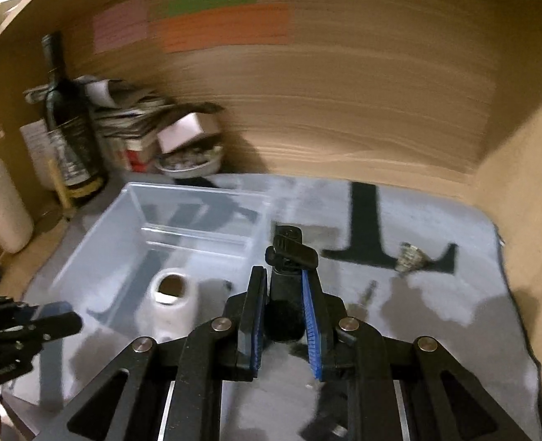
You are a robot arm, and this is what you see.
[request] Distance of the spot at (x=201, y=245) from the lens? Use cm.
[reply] 28 cm.
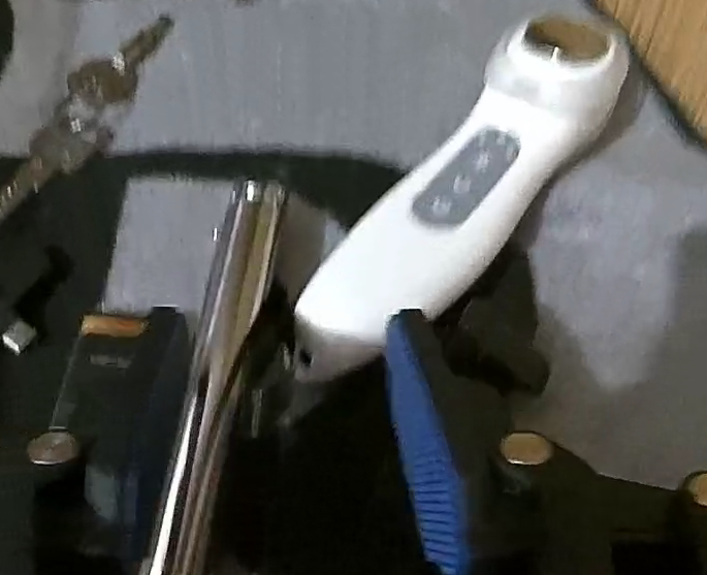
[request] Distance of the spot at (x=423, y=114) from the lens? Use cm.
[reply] 20 cm.
